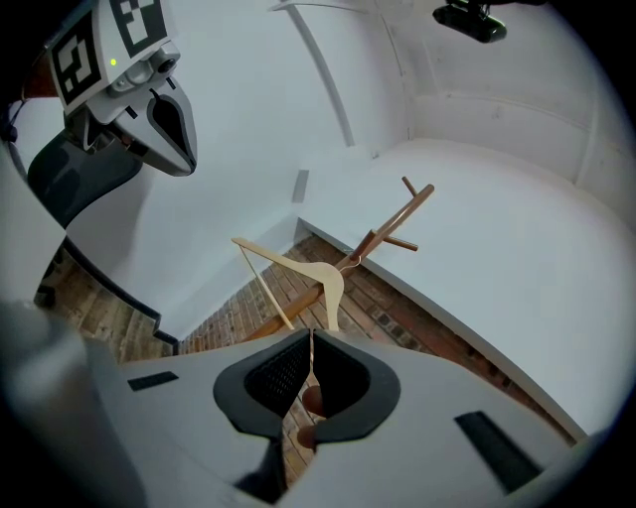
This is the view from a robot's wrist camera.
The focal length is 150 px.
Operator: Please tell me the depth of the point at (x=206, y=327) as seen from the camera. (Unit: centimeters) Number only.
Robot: 81.1
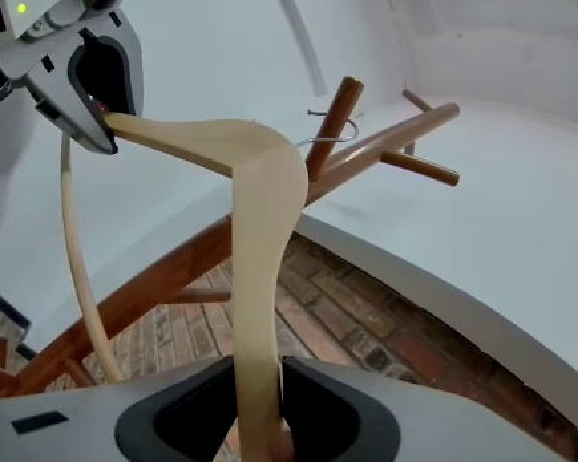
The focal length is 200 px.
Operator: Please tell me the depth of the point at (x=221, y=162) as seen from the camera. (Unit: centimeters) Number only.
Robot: 11.8
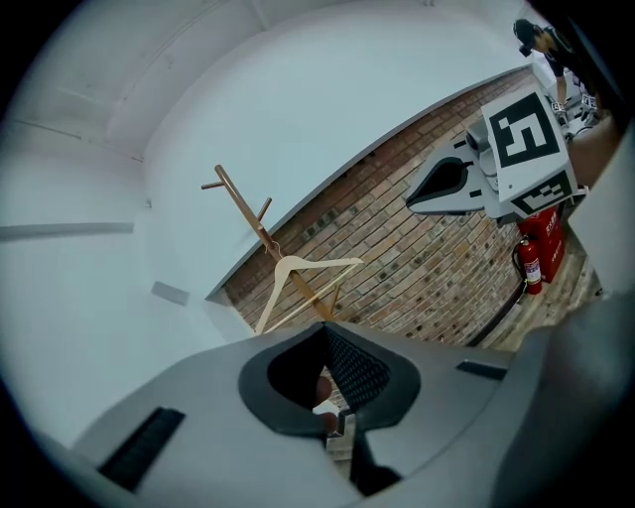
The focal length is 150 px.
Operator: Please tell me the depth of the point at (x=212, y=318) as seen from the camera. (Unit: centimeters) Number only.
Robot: 74.3
